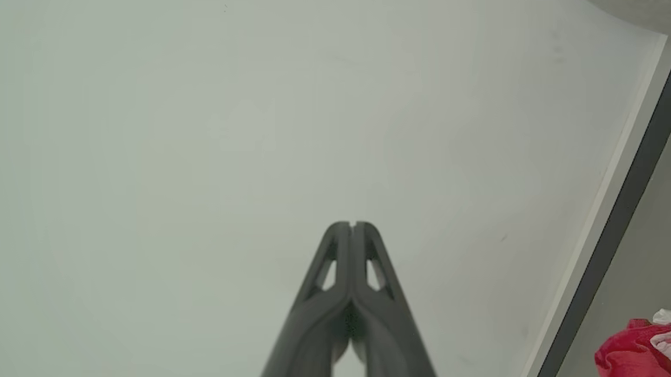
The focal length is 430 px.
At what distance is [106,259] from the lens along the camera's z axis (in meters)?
0.659

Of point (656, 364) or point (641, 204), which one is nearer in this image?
point (656, 364)

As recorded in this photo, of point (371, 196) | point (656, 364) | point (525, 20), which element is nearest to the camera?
point (656, 364)

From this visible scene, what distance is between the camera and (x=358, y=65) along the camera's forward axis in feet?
1.754

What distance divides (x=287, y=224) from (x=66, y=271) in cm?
35.5

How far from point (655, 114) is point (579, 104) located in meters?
0.113

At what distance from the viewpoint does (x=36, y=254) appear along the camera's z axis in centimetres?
65.0

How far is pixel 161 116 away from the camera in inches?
22.05

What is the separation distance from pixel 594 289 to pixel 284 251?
539 mm

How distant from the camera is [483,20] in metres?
0.512

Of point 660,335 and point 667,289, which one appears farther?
point 667,289

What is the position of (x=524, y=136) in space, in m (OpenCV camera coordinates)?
(0.263, -0.073, 0.581)

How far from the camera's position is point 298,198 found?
0.617 metres

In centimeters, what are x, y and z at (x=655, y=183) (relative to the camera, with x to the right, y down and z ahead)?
(47.5, -0.9, 59.8)

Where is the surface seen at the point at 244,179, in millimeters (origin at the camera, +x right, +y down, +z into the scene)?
(-127, -12, 603)

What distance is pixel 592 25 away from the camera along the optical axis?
0.516m

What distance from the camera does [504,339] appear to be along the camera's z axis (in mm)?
762

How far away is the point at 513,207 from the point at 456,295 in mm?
186

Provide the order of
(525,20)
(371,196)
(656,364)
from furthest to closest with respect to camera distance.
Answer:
(371,196), (525,20), (656,364)

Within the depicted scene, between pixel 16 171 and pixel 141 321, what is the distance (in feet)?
0.978

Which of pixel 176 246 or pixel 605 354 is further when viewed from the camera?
pixel 176 246

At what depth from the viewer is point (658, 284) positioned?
57.9 cm

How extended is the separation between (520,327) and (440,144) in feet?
1.331
